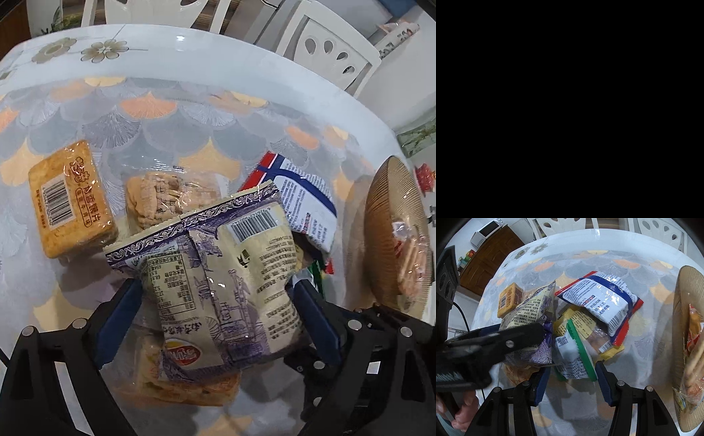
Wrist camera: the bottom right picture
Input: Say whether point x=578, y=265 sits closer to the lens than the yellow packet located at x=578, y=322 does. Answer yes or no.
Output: No.
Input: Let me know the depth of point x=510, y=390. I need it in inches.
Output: About 2.6in.
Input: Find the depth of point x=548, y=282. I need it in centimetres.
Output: About 18.4cm.
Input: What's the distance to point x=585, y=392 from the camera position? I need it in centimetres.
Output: About 12.8cm.
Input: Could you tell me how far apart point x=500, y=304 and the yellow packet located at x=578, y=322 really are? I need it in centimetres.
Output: About 17.5cm.
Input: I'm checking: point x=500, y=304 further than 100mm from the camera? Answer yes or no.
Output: Yes.
